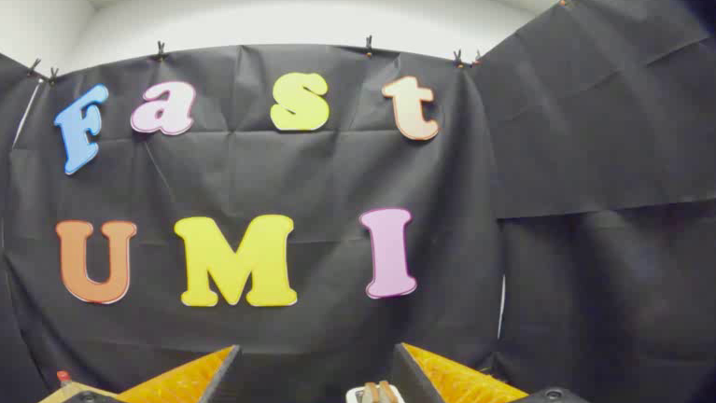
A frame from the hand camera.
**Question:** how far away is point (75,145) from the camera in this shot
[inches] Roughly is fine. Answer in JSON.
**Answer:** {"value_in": 26}

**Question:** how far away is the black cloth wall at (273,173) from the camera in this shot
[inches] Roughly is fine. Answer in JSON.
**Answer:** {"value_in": 33}

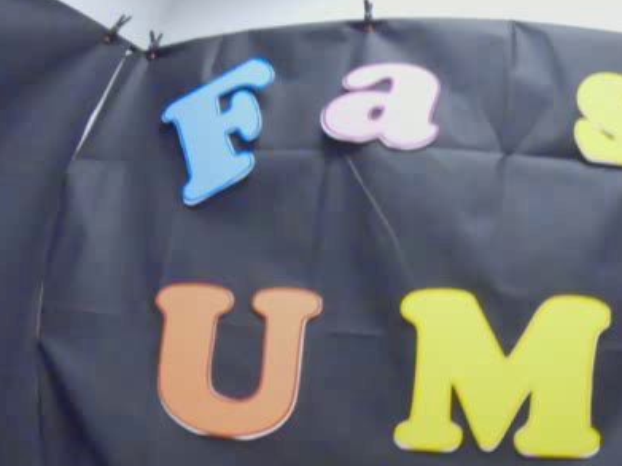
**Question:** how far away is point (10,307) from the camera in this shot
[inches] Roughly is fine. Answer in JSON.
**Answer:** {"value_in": 36}

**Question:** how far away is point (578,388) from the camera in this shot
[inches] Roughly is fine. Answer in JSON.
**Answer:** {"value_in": 28}

